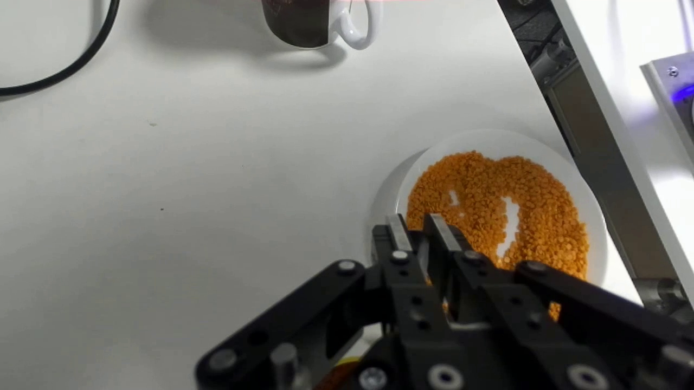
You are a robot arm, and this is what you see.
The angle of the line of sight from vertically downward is 16 degrees.
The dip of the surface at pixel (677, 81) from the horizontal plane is 2 degrees.
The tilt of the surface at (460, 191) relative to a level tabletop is 11 degrees.
